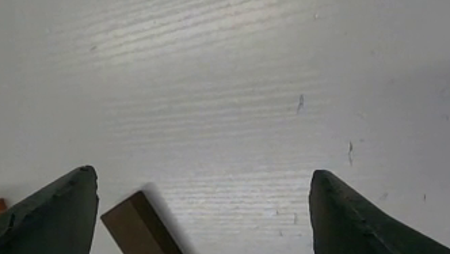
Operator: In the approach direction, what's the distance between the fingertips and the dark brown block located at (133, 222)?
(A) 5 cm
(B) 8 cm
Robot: (B)
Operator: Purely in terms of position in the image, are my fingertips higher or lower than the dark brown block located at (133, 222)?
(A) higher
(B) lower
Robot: (A)
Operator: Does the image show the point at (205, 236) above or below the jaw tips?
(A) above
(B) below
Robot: (B)
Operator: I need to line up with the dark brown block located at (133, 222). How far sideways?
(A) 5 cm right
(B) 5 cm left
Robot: (B)
